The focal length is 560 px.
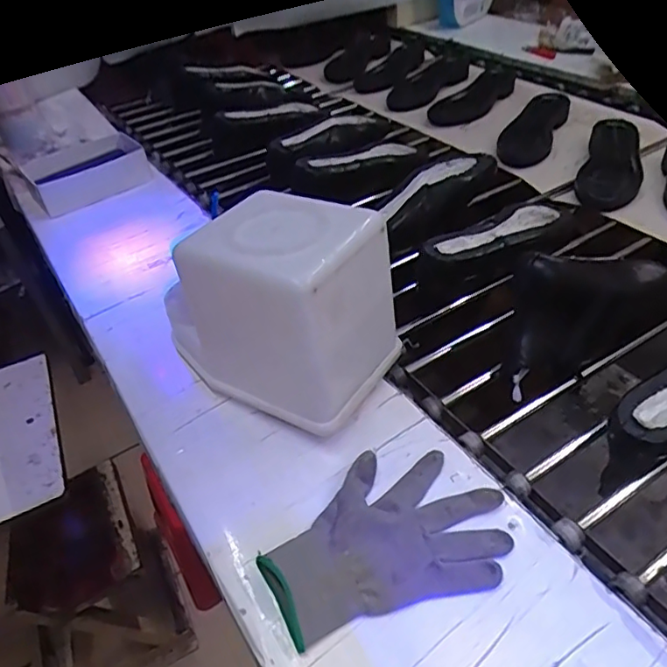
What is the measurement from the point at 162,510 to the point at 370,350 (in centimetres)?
88.4

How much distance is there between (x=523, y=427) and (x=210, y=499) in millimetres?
448

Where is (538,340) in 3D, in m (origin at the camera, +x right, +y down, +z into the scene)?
(0.217, 0.008, 0.597)

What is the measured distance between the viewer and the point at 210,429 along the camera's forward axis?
55.4cm

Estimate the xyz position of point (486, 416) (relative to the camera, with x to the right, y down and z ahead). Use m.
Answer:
(0.156, 0.084, 0.577)

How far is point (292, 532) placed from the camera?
451mm

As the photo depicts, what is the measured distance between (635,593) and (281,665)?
274 mm

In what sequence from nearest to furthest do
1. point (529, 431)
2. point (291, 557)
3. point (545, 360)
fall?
point (291, 557), point (545, 360), point (529, 431)

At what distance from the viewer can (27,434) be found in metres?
0.812

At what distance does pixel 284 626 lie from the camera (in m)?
0.406

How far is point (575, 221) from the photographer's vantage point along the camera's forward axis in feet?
2.621

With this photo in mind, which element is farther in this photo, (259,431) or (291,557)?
(259,431)

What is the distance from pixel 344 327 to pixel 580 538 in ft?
0.867

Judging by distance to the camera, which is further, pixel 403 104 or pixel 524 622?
pixel 403 104

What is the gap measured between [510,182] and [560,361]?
1.318ft

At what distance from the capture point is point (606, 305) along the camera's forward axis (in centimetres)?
59.9

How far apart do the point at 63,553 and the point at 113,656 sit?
11.52 inches

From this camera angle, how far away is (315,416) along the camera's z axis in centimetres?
50.3

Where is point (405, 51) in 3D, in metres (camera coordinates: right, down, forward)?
(0.166, -0.649, 1.298)

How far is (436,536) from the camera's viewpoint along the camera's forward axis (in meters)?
0.443

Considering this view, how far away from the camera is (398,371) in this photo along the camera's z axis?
0.616 metres

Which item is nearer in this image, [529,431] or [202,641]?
[529,431]

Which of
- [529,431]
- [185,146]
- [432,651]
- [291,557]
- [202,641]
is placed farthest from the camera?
[202,641]
